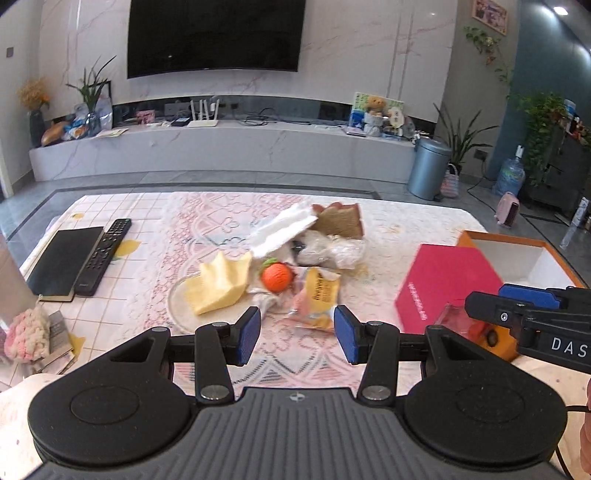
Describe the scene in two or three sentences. A robot gripper with black and blue fingers faces a table with a pink patterned cover, holding a pile of wrappers and cloths, a black notebook and a pink and white box. Behind it is a living room with a wall-mounted screen above a long pale marble ledge. Potted plants and a grey bin stand around the room.
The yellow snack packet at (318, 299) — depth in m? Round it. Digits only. 0.37
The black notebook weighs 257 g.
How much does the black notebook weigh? 257 g
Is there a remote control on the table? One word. Yes
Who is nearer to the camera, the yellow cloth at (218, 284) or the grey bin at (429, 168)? yellow cloth
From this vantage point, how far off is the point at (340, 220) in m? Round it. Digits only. 0.46
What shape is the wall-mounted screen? The screen is rectangular.
